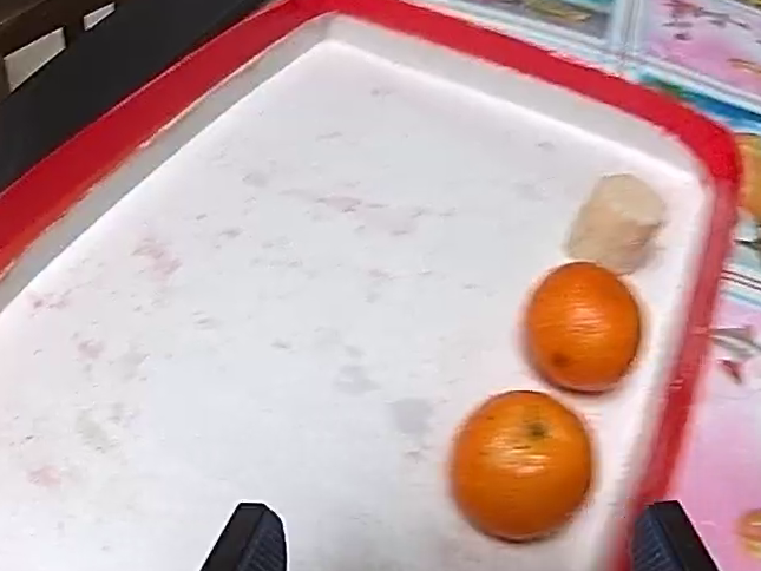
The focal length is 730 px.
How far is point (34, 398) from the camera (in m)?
0.182
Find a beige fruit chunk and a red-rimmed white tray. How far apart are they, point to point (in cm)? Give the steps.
Beige fruit chunk: pixel (614, 229), depth: about 23.3 cm
Red-rimmed white tray: pixel (267, 282), depth: about 22.3 cm
Offset across the image: about 11.2 cm
Depth offset = 23.3 - 22.3 = 1.0 cm
Distance = sqrt(offset across the image^2 + depth offset^2) = sqrt(11.2^2 + 1.0^2) = 11.2 cm
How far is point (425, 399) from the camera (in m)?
0.205
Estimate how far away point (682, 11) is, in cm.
42.9
